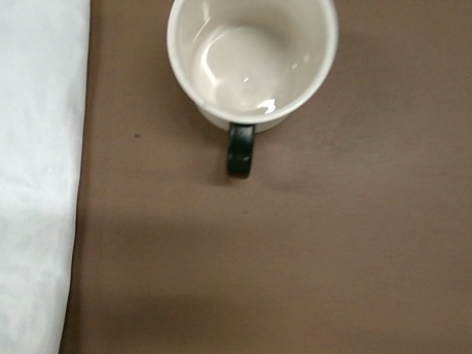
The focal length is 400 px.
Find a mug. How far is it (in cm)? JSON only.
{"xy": [253, 39], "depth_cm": 29.9}
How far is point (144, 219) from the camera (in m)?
0.317
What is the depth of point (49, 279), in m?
0.319
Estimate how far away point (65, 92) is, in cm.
31.0
